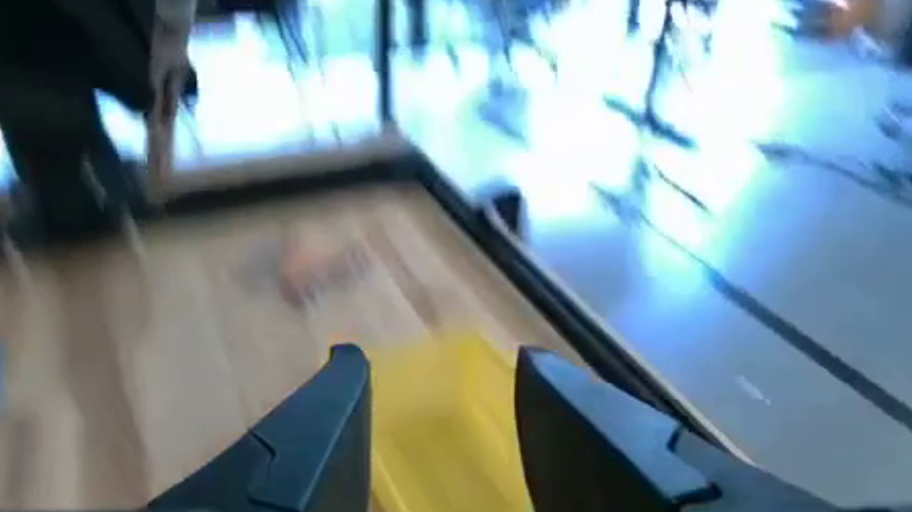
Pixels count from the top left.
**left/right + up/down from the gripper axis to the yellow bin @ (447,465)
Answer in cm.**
2.5 right, 21.4 down

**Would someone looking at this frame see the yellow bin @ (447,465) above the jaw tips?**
no

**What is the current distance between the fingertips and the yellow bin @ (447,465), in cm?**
33.1

